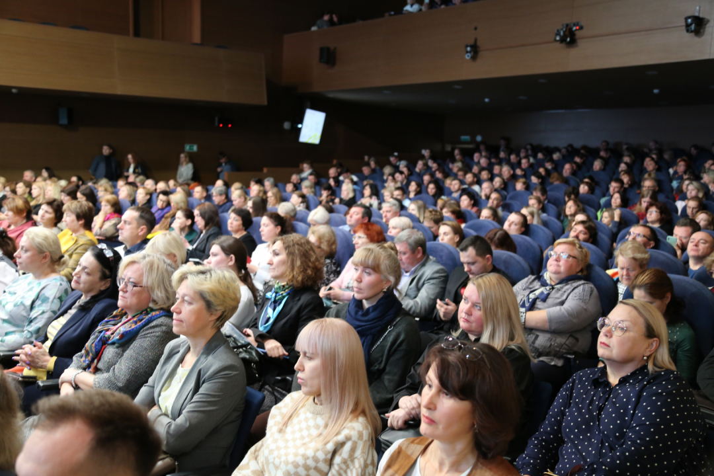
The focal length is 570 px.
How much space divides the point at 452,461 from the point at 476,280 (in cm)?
89

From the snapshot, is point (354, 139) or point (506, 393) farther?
point (354, 139)

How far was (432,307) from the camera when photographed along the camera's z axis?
3.33m

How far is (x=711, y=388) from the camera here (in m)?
2.30

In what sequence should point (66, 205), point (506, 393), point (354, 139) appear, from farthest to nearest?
point (354, 139) → point (66, 205) → point (506, 393)

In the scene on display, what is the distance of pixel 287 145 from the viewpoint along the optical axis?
13.8 m

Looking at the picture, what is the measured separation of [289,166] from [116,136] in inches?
156

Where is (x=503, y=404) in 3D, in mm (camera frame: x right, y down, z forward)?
(375, 426, 1463)

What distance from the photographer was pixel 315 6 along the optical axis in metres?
13.2

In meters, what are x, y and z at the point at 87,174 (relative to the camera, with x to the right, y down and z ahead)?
(-5.42, -1.28, 11.48)

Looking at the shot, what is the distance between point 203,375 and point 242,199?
17.0ft

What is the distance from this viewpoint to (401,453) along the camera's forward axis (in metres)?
1.62

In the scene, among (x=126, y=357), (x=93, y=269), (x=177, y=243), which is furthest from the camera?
(x=177, y=243)

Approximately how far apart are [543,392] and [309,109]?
39.5 feet

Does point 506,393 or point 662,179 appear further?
point 662,179

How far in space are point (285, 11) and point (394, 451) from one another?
1274 cm

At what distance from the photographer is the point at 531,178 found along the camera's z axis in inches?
396

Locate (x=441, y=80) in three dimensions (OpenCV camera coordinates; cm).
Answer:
(142, -266, 961)

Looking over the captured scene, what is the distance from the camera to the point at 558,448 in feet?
6.33

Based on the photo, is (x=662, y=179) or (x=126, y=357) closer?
(x=126, y=357)

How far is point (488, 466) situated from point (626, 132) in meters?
14.1

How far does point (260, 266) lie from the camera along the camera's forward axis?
13.6 feet

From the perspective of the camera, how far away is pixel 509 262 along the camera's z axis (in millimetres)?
3711
